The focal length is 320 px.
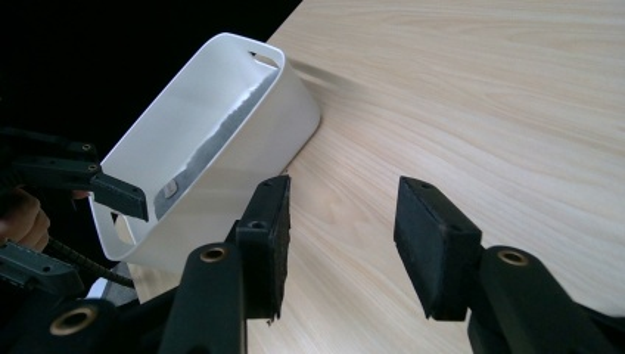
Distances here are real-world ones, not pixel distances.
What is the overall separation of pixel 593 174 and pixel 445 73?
0.536ft

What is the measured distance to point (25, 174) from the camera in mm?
205

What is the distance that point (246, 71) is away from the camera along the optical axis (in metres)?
0.468

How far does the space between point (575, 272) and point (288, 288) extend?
0.223m

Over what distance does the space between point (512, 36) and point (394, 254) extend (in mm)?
244

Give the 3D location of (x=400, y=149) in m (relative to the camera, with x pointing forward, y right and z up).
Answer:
(0.317, 0.087, 0.027)

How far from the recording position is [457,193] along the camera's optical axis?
0.267m

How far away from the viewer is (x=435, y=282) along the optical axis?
0.073 m

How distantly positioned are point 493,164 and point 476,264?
0.227m

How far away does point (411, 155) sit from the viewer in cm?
30.7

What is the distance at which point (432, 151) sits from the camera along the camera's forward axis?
29.9cm

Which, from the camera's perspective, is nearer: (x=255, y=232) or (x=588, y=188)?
(x=255, y=232)

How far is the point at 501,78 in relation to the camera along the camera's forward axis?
0.973 ft

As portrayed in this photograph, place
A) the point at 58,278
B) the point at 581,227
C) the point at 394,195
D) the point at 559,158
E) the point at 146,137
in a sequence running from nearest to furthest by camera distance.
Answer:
the point at 58,278 → the point at 581,227 → the point at 559,158 → the point at 394,195 → the point at 146,137

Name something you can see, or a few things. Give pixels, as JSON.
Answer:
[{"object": "white bin", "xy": [214, 148]}]

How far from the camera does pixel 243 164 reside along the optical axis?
33.0 centimetres

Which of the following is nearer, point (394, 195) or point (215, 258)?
point (215, 258)

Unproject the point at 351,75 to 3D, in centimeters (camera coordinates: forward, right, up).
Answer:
(40.6, 5.0, 12.8)
